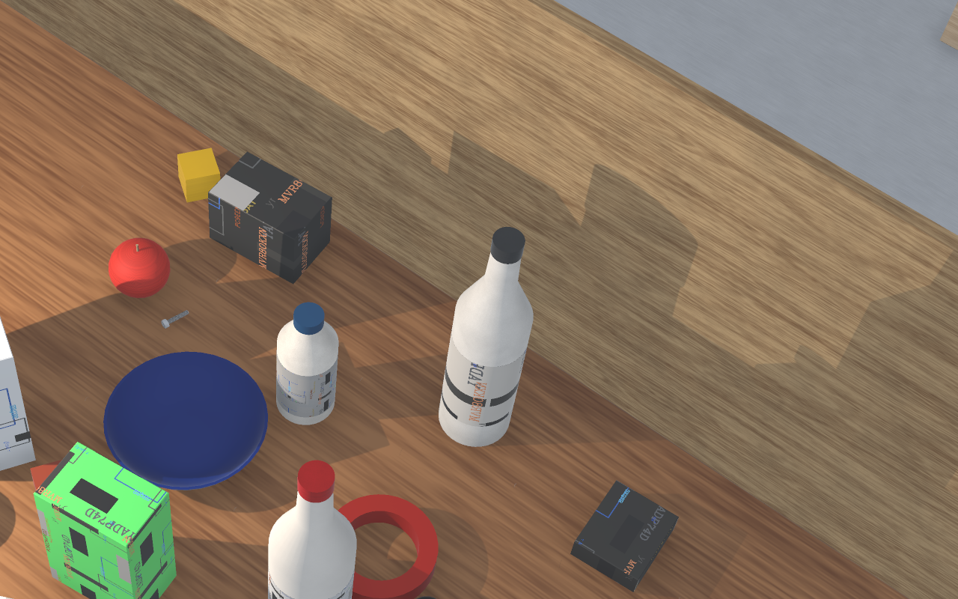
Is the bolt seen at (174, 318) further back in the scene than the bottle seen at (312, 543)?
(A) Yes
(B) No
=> (A) Yes
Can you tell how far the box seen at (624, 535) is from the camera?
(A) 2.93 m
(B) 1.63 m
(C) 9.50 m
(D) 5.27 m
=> (B) 1.63 m
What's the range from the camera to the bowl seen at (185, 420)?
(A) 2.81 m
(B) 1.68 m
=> (B) 1.68 m
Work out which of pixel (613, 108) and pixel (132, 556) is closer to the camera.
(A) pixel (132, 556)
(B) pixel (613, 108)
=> (A) pixel (132, 556)
